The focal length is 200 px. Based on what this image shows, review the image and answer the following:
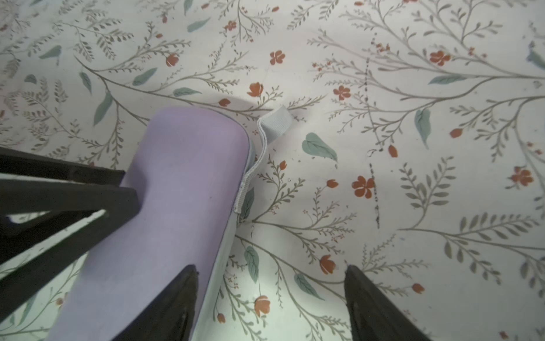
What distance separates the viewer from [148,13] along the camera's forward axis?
0.242 metres

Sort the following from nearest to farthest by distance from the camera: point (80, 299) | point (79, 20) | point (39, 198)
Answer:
point (39, 198)
point (80, 299)
point (79, 20)

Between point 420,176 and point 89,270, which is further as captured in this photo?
point 420,176

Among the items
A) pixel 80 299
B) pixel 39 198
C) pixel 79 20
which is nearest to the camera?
pixel 39 198

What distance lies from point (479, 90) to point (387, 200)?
0.120 metres

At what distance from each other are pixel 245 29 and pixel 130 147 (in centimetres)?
16.8

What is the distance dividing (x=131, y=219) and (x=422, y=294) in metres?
0.193

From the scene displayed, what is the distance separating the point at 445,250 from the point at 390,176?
0.186ft

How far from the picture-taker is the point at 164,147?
133 millimetres

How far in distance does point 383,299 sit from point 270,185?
0.105 m

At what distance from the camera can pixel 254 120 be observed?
7.17 inches

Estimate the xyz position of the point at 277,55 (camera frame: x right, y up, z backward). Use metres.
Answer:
(0.005, 0.110, -0.199)

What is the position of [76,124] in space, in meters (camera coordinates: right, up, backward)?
(-0.213, 0.046, -0.208)

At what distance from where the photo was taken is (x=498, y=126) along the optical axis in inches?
6.05

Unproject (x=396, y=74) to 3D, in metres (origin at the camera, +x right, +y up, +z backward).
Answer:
(0.113, 0.081, -0.176)

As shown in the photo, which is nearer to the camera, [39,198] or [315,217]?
[39,198]

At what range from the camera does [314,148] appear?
0.167 m

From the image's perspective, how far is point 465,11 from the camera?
7.29 inches

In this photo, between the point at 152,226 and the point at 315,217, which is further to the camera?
the point at 315,217

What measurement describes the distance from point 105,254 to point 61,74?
0.813 feet

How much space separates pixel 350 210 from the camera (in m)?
0.151

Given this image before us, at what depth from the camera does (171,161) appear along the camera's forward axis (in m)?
0.131

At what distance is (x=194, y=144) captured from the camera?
13.4 cm
